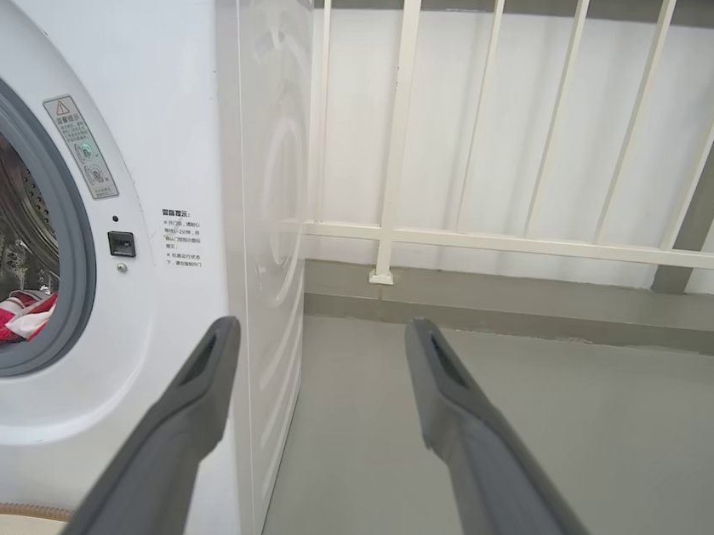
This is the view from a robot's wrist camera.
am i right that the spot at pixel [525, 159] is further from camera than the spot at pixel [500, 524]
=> Yes
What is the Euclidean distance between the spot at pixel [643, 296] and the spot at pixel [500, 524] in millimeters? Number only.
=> 1632
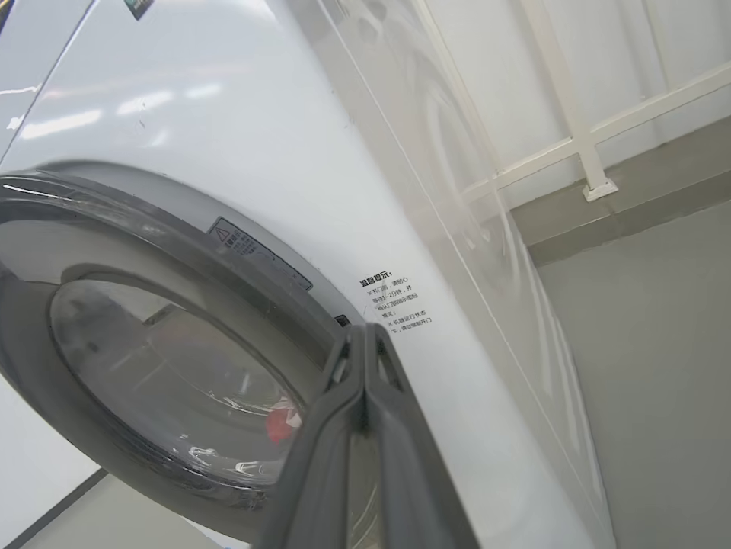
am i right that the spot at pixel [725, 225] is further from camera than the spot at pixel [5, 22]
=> Yes
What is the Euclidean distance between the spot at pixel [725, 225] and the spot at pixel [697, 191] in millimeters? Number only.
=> 121
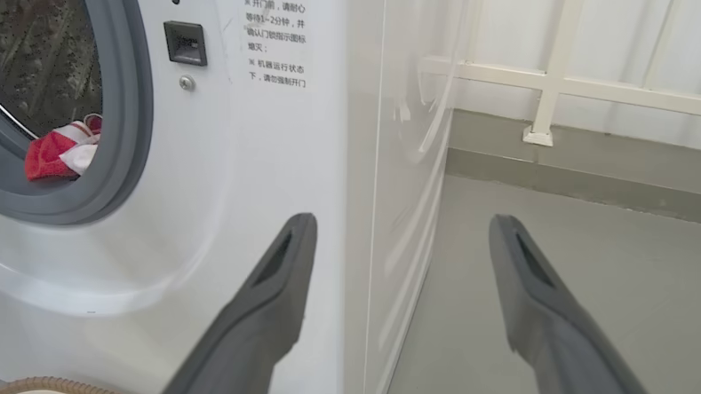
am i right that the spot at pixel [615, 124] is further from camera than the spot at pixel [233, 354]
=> Yes
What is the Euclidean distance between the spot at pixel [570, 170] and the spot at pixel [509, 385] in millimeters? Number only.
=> 603
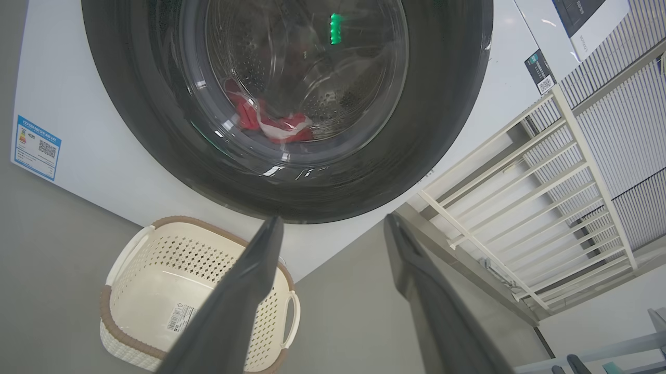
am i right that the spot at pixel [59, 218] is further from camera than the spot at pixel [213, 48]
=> Yes
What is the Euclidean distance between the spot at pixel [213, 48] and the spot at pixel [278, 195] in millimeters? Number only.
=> 251
